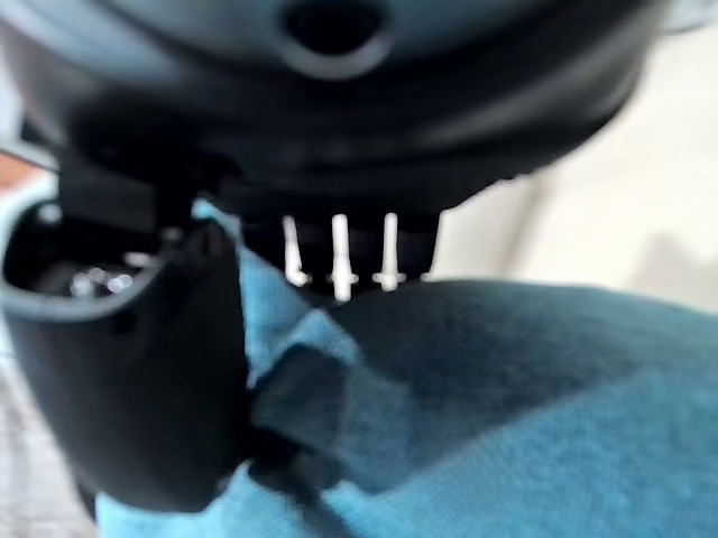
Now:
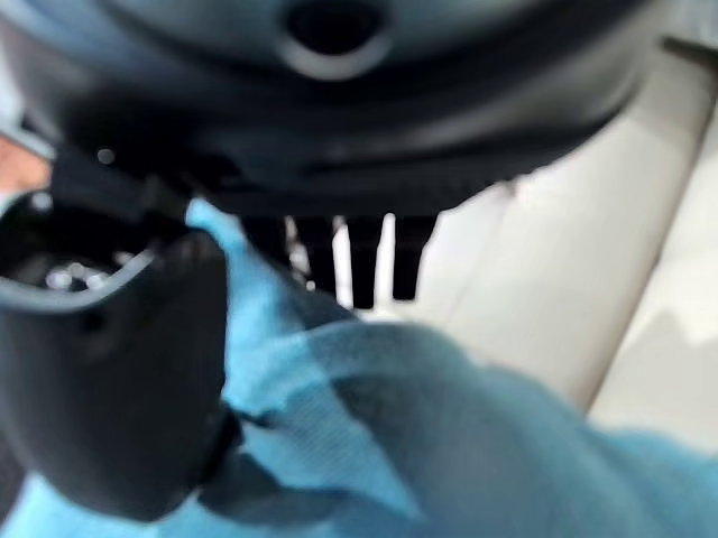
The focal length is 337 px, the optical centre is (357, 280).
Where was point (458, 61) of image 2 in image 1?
on the gripper
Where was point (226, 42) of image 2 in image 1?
on the gripper
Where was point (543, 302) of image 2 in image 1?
[467, 236]
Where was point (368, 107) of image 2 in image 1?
on the gripper
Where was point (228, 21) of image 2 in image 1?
on the gripper
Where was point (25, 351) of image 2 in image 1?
on the gripper
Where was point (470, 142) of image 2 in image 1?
on the gripper
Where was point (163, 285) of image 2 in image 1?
on the gripper
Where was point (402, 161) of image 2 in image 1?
on the gripper
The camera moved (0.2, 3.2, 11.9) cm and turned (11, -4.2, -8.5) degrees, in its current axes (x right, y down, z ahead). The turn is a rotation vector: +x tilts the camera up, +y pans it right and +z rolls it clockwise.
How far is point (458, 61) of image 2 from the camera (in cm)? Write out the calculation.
In image 1: it moves with the camera, so can't triangulate
Depth ≈ 4.6 cm
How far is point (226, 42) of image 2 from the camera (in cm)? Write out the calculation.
In image 1: it moves with the camera, so can't triangulate
Depth ≈ 4.4 cm
